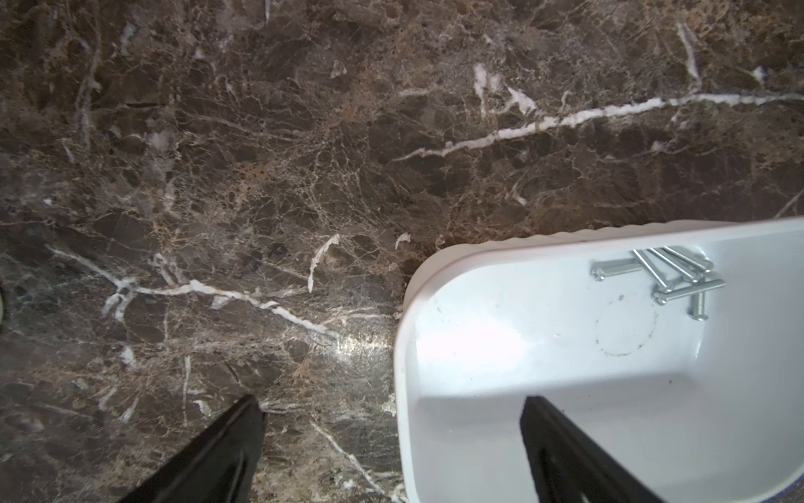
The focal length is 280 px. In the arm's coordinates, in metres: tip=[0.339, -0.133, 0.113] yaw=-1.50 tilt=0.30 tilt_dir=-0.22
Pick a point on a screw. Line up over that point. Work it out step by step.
Screw: pixel (716, 283)
Where the gripper would land: (380, 300)
Error right in the picture: about 0.235 m
Error up in the picture: about 0.009 m
Picture right, in the arm's axes = (cos(yaw), sin(yaw)) = (cos(-1.50), sin(-1.50)) = (0.071, -0.997)
Picture up, in the arm's axes = (-sin(yaw), cos(yaw)) = (0.997, 0.071)
Move = error right * picture right + error up * picture up = 0.235 * (0.071, -0.997) + 0.009 * (0.997, 0.071) = (0.026, -0.234) m
Goal = tip + move = (0.339, -0.133) + (0.026, -0.234) = (0.365, -0.367) m
Length of the move = sqrt(0.026^2 + (-0.234)^2) = 0.235 m
Lined up before moving (within 0.02 m)? 0.235 >= 0.02, so no
